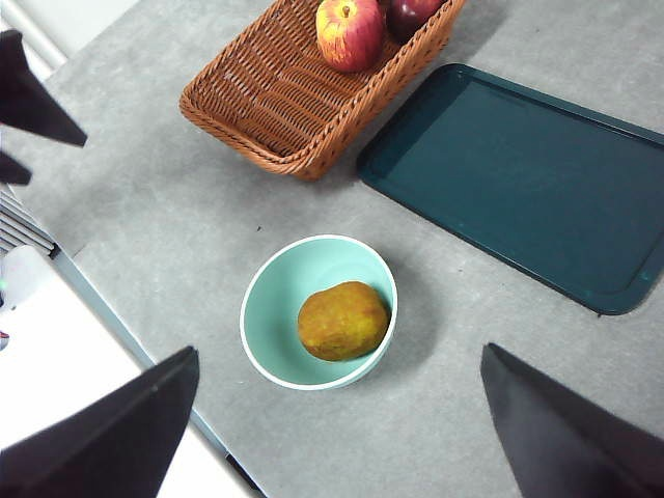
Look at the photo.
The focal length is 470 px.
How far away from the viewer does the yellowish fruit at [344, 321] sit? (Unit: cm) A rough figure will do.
Approximately 34 cm
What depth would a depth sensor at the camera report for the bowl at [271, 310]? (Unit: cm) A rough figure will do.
Approximately 39 cm
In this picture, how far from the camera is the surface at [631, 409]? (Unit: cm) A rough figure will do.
Approximately 30 cm
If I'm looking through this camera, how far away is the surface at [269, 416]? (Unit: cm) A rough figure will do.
Approximately 37 cm
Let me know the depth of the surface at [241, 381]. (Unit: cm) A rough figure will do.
Approximately 39 cm
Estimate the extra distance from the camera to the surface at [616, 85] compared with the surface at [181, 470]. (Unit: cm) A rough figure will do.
Approximately 6 cm
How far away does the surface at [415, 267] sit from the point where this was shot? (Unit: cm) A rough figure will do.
Approximately 40 cm
